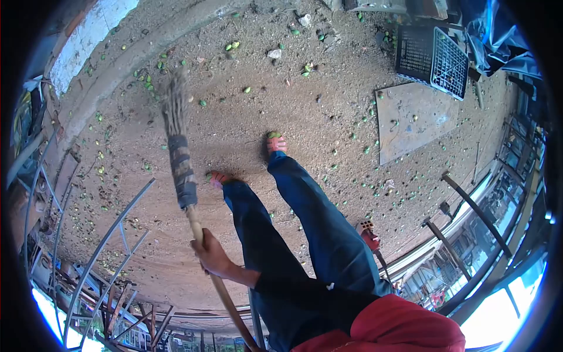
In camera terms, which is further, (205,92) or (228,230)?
(228,230)

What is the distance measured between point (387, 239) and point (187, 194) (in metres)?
2.229

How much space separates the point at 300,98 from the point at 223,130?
0.406 meters

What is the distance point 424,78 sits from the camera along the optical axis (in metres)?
0.589

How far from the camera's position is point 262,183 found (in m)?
1.043

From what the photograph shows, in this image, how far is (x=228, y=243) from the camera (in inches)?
51.36

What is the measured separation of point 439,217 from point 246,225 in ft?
10.777

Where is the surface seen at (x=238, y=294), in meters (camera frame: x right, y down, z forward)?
(-0.603, 1.589, 2.015)

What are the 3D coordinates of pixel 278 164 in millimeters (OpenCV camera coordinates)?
(-23, -62, 842)

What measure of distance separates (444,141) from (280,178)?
1.616 meters

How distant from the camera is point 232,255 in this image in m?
1.427

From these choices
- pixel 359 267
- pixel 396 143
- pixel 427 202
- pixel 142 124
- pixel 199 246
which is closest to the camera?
pixel 199 246

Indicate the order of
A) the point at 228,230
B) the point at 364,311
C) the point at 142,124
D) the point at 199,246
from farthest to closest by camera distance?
the point at 228,230, the point at 142,124, the point at 199,246, the point at 364,311

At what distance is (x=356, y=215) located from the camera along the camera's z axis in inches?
55.09

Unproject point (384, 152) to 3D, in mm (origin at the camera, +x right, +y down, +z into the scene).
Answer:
(676, -166, 1067)

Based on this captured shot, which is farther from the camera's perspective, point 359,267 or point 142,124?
point 142,124

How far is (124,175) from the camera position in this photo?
2.628ft

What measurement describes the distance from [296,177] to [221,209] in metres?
0.645

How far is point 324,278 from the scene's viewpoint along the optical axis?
44.5cm

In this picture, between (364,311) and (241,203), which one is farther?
(241,203)

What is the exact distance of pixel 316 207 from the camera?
561 mm

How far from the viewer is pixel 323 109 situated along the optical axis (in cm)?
86.4

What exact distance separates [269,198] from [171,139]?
2.503ft
